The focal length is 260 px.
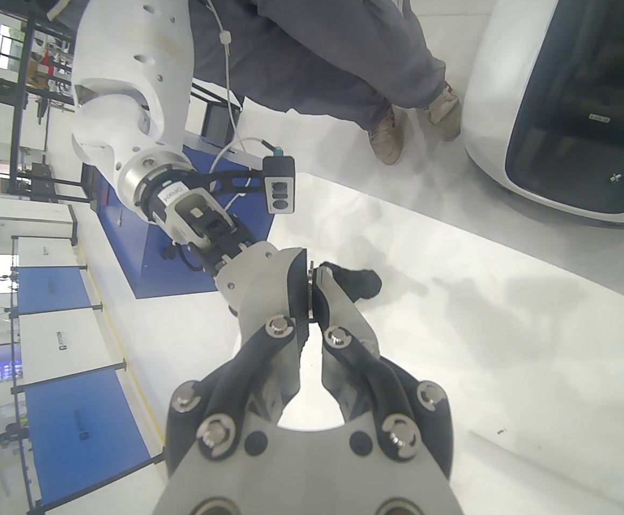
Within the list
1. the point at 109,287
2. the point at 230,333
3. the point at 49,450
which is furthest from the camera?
the point at 109,287

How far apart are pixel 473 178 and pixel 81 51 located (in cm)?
101.8

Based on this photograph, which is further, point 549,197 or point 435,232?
point 549,197

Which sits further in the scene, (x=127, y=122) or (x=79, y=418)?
(x=79, y=418)

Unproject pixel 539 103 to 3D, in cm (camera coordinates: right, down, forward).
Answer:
(51.8, -35.2, 55.4)

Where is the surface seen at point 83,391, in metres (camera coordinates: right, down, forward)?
(-2.792, 1.626, 2.890)

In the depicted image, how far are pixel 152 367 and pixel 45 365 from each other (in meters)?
1.517

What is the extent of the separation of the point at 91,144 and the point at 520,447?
59.6 cm

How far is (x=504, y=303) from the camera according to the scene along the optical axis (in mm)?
310

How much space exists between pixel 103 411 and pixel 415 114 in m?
4.107

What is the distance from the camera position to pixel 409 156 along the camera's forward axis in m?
1.023

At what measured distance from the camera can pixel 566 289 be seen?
0.891 feet

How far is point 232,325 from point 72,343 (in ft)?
10.823

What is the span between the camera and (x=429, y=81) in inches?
28.86

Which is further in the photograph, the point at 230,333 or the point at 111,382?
the point at 111,382

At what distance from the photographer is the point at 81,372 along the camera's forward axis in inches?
122.23

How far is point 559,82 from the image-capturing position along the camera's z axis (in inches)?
21.34

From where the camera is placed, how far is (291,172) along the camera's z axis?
0.886ft

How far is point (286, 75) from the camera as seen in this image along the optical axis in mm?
638

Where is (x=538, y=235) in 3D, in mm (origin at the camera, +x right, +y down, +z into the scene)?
(697, -68, 758)

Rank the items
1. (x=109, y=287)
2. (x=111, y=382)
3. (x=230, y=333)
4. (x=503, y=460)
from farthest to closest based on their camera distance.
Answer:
(x=109, y=287)
(x=111, y=382)
(x=230, y=333)
(x=503, y=460)

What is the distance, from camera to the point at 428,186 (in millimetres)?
977

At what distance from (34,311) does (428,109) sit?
5.433m
